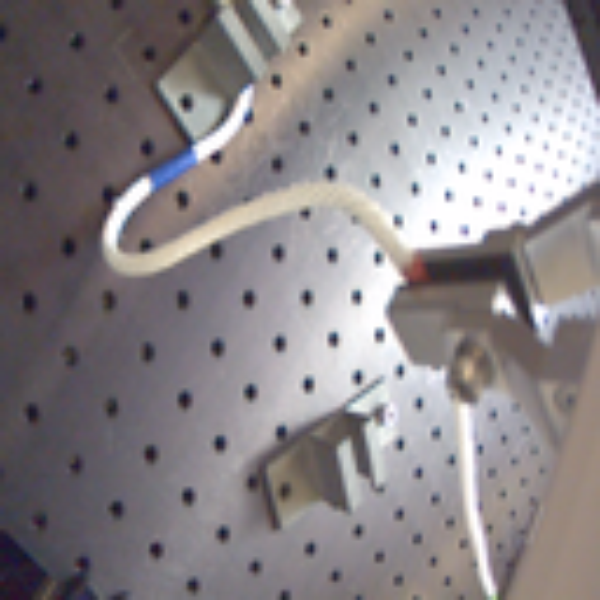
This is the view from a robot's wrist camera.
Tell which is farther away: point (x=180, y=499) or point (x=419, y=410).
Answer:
Point (x=419, y=410).
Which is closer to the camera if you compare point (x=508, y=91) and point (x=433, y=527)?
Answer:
Point (x=433, y=527).
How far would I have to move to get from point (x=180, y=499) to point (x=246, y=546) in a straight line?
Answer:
Around 4 cm.
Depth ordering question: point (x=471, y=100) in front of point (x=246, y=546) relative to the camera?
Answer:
No.
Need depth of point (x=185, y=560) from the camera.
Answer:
Around 22 cm.
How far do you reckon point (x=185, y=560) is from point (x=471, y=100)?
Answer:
Around 31 cm.
